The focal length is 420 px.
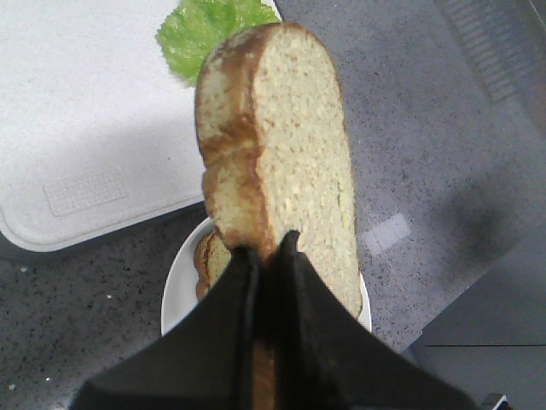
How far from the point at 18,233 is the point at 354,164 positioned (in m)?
0.312

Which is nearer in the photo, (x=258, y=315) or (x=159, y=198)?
(x=258, y=315)

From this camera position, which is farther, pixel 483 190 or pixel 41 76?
pixel 483 190

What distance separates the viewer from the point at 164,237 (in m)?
0.320

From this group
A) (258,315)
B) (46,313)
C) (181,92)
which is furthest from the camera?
(181,92)

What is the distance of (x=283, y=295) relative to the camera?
10.6cm

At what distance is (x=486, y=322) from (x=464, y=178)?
823 mm

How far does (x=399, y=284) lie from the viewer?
0.425m

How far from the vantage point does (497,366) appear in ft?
3.800

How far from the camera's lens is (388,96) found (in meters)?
0.514

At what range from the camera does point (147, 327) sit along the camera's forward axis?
0.294m

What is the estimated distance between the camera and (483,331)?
1.184 m

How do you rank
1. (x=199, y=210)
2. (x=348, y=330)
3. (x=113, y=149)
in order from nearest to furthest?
(x=348, y=330) → (x=113, y=149) → (x=199, y=210)

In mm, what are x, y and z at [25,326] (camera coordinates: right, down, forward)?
(-153, 87, 260)

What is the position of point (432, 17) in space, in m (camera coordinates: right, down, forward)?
(0.236, -0.250, 0.626)

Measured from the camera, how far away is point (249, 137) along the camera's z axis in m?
0.112

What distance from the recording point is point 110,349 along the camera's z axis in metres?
0.279

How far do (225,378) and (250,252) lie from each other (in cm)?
5.7

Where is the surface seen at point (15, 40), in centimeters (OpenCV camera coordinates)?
(-18.9, -10.6, 30.8)

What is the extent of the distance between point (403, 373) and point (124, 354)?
0.264 metres

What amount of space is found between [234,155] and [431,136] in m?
0.470

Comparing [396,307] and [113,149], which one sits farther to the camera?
[396,307]

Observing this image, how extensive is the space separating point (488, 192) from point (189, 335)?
1.845 ft
